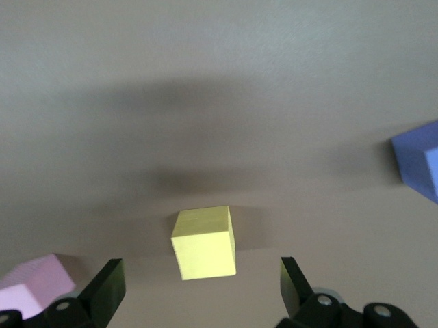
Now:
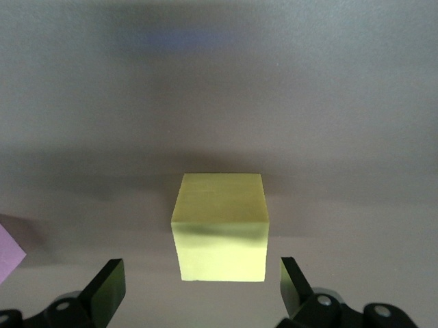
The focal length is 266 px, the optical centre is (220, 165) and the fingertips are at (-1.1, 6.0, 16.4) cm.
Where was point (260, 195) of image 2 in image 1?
[226, 216]
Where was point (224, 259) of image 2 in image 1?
[207, 260]
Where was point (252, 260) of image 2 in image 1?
[225, 258]
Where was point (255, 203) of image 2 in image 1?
[222, 222]
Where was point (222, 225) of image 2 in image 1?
[202, 236]
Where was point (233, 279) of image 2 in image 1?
[216, 275]
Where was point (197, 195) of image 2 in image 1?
[187, 222]
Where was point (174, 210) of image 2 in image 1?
[173, 231]
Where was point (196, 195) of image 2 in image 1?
[186, 222]
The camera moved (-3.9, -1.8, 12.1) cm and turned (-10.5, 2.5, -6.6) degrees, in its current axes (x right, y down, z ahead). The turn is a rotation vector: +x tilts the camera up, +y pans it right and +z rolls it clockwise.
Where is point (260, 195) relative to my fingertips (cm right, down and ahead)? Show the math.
In image 1: (226, 216)
Lens distortion: small
Corrected for the turn = (226, 216) rotated by (10.5, -2.5, 6.6) degrees = (211, 166)
Shift in x = 211 − 260 = -49 px
Pixels from centre = 211 − 220 = -9 px
Depth = (focal length × move right − pixels from centre × move ahead) ÷ shift = (266 × (-3.9) − (-9) × 12.1) ÷ (-49) = (-1037.4 − (-108.9)) ÷ (-49) = -928.5 ÷ (-49) = 18.9 cm
Right of the camera = (x − centre x) × depth ÷ focal length = (260 − 220) × 18.9 ÷ 266 = 2.8 cm
Down from the camera = (y − centre y) × depth ÷ focal length = (195 − 165) × 18.9 ÷ 266 = 2.1 cm
From the fingertips = (right, down, depth) − fingertips = (2.8, 2.1, 18.9) − (-1.1, 6.0, 16.4) = (3.9, -3.9, 2.5) cm
Between the fingers? no
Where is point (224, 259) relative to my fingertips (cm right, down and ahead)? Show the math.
In image 1: (207, 260)
Lens distortion: small
Corrected for the turn = (207, 260) rotated by (10.5, -2.5, 6.6) degrees = (189, 206)
Shift in y = 206 − 259 = -53 px
Pixels from centre = 206 − 165 = 41 px
Depth = (focal length × move down − pixels from centre × move ahead) ÷ shift = (266 × (-1.8) − 41 × 12.1) ÷ (-53) = (-478.8 − 496.1) ÷ (-53) = -974.9 ÷ (-53) = 18.4 cm
Right of the camera = (x − centre x) × depth ÷ focal length = (224 − 220) × 18.4 ÷ 266 = 0.3 cm
Down from the camera = (y − centre y) × depth ÷ focal length = (259 − 165) × 18.4 ÷ 266 = 6.5 cm
From the fingertips = (right, down, depth) − fingertips = (0.3, 6.5, 18.4) − (-1.1, 6.0, 16.4) = (1.4, 0.5, 2.0) cm
Between the fingers? no
